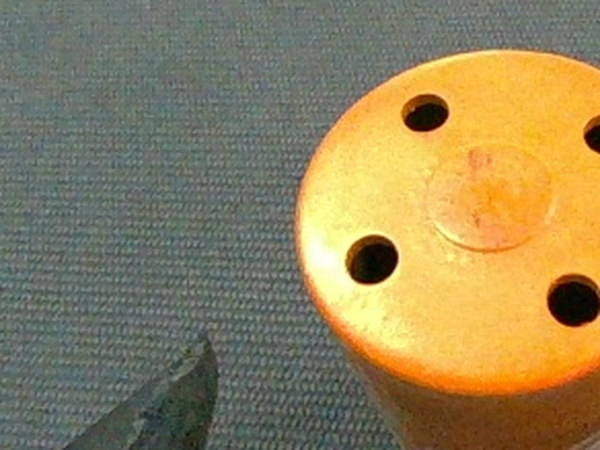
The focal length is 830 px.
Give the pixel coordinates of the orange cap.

x=496, y=249

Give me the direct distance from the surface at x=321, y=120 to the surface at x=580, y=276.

12.9 centimetres.

